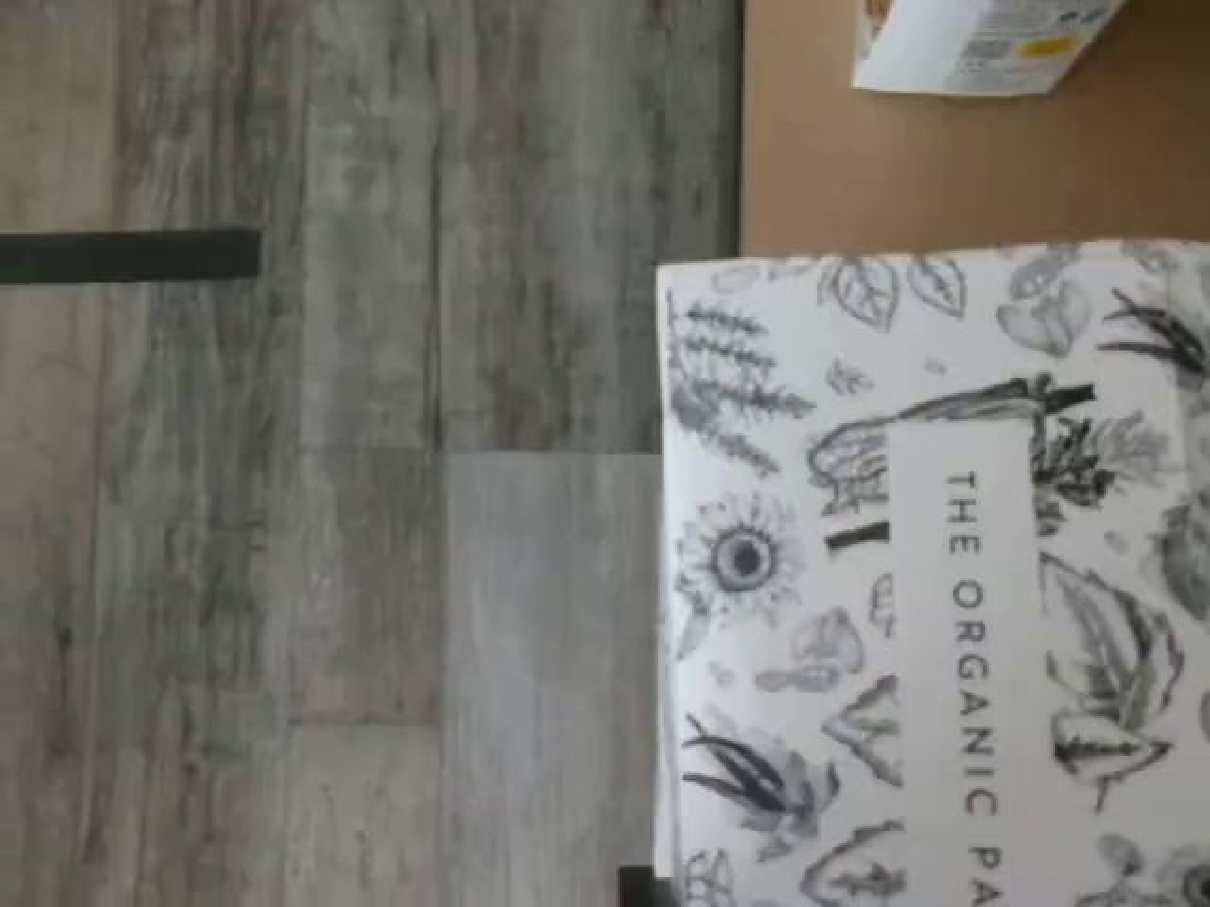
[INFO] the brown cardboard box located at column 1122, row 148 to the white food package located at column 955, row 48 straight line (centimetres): 7
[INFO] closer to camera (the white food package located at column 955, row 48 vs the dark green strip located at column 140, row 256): white food package
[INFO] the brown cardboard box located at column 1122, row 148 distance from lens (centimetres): 34
